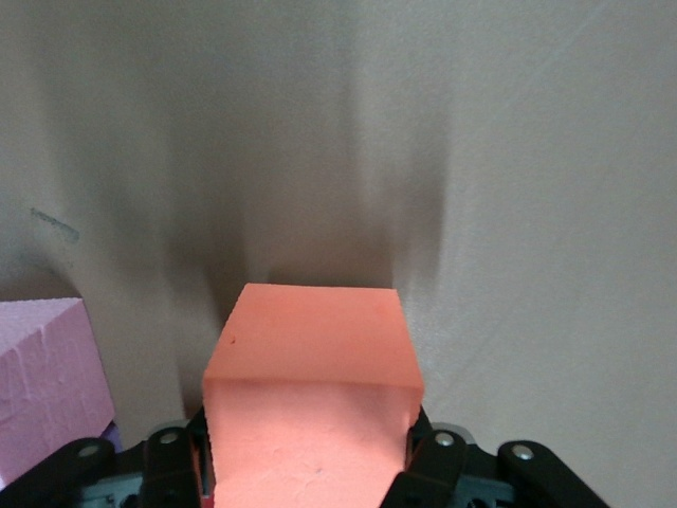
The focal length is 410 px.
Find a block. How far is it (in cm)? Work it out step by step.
Pixel: (313, 381)
Opposite edges: (204, 395), (421, 395)
Size in the image = 421 − 204 = 217 px
Actual size ≈ 5.9 cm
Distance = focal length × actual size / size in the image = 410 × 5.9 / 217 = 11.1 cm
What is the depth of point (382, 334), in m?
0.132
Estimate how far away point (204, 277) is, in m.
0.171
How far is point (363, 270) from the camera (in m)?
0.169
